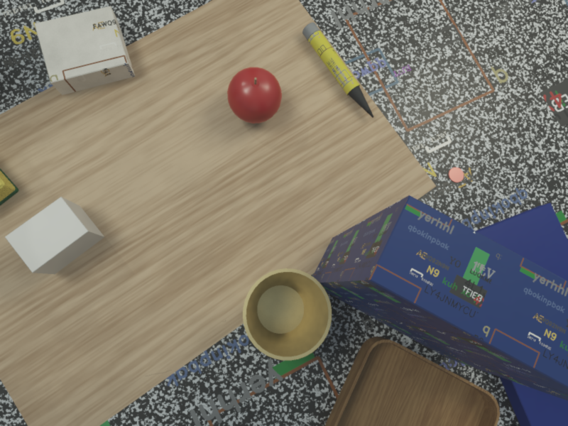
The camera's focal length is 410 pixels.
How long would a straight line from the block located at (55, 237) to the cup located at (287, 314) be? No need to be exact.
~24 cm

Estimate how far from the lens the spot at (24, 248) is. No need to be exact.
~38 cm

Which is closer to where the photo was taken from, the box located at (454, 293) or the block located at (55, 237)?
the box

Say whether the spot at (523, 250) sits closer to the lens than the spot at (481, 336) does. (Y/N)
N

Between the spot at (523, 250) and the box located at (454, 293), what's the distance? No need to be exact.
~28 cm

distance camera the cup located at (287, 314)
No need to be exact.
~44 cm

